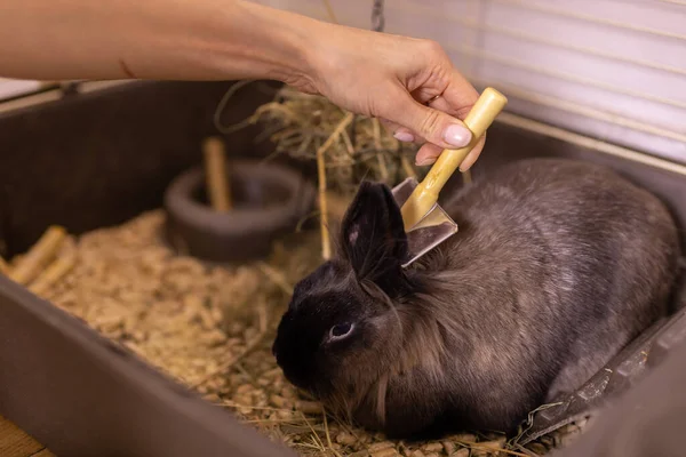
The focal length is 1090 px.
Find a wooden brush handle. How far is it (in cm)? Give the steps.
Pixel: (452, 158)
Edges: (405, 229), (499, 93)
Size in the image = √((499 − 405)² + (229 − 93)²) = 165 px
Real size ≈ 13.0 cm
Depth = focal length × real size / size in the image = 1090 × 13.0 / 165 = 85.9 cm
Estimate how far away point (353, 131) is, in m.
1.13
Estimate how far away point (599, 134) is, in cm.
116.5
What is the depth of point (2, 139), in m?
1.14
